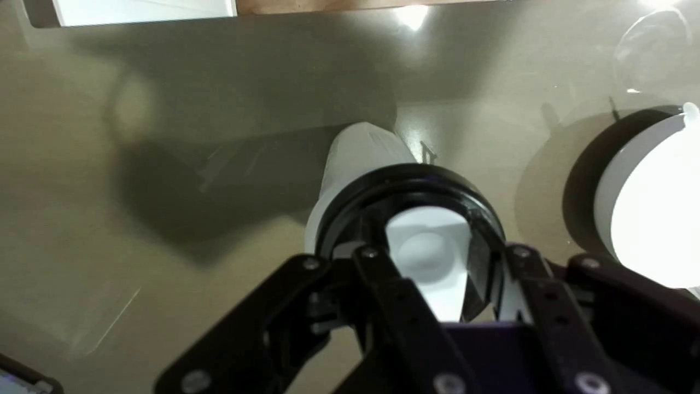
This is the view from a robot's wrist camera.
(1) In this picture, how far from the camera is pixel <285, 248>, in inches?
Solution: ~16.5 inches
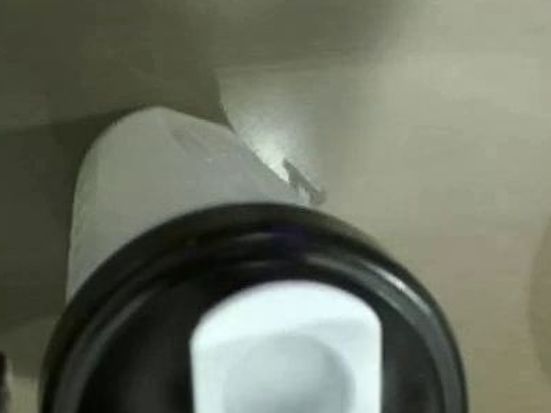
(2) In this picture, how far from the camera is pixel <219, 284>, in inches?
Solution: ~8.0 inches
